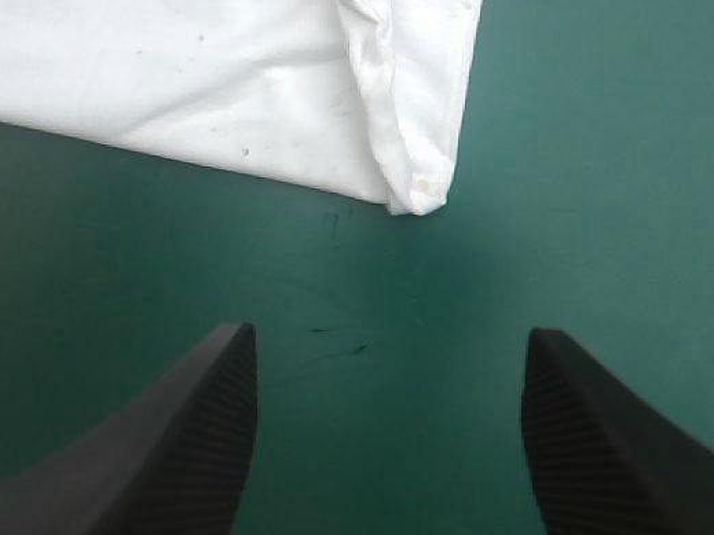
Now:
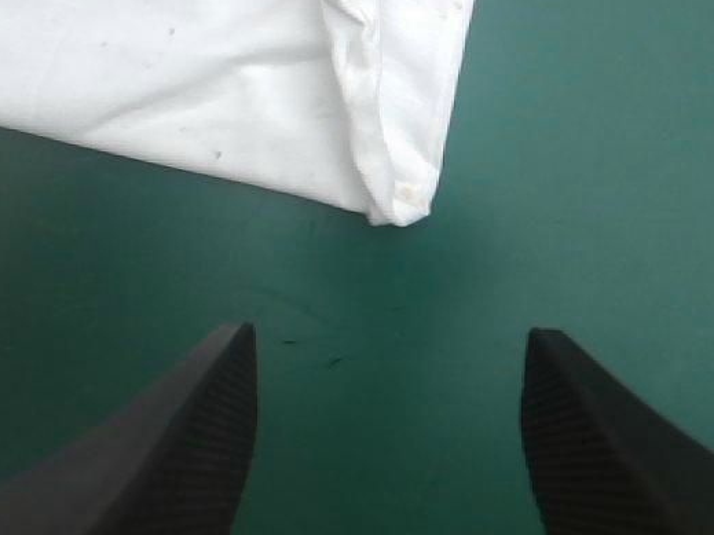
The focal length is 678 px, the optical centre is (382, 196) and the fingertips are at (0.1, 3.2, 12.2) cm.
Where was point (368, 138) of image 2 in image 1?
[384, 131]
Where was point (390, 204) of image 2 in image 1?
[408, 193]
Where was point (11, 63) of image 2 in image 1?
[55, 73]
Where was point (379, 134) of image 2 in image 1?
[394, 126]
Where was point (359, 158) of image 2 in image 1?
[377, 150]
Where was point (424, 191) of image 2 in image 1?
[440, 182]
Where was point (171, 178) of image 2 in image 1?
[204, 176]
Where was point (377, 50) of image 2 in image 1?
[390, 47]
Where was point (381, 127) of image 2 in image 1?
[397, 120]
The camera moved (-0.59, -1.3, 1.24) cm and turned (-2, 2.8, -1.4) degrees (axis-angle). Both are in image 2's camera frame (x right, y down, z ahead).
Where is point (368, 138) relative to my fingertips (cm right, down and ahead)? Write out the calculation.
Same point in image 1: (384, 131)
Lens distortion: small
Corrected for the turn = (384, 131) rotated by (2, -2.8, 1.4) degrees = (353, 107)
Shift in y = 107 - 138 = -31 px
Pixels from centre = 107 - 196 = -89 px
Depth = (focal length * move down - pixels from centre * move ahead) / shift = (678 * (-1.3) - (-89) * 1.24) / (-31) = (-881.4 - (-110.36)) / (-31) = -771.04 / (-31) = 24.9 cm
Right of the camera = (x - centre x) * depth / focal length = (368 - 382) * 24.9 / 678 = -0.5 cm
Down from the camera = (y - centre y) * depth / focal length = (138 - 196) * 24.9 / 678 = -2.1 cm
From the fingertips = (right, down, depth) - fingertips = (-0.5, -2.1, 24.9) - (0.1, 3.2, 12.2) = (-0.6, -5.3, 12.7) cm
Would closing now pinch that exact spot? no
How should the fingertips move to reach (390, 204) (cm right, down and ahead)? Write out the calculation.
Same point in image 1: (408, 193)
Lens distortion: small
Corrected for the turn = (408, 193) rotated by (2, -2.8, 1.4) degrees = (375, 170)
Shift in y = 170 - 204 = -34 px
Pixels from centre = 170 - 196 = -26 px
Depth = (focal length * move down - pixels from centre * move ahead) / shift = (678 * (-1.3) - (-26) * 1.24) / (-34) = (-881.4 - (-32.24)) / (-34) = -849.16 / (-34) = 25.0 cm
Right of the camera = (x - centre x) * depth / focal length = (390 - 382) * 25.0 / 678 = 0.3 cm
Down from the camera = (y - centre y) * depth / focal length = (204 - 196) * 25.0 / 678 = 0.3 cm
From the fingertips = (right, down, depth) - fingertips = (0.3, 0.3, 25.0) - (0.1, 3.2, 12.2) = (0.2, -2.9, 12.8) cm
Would closing now pinch that exact spot? no
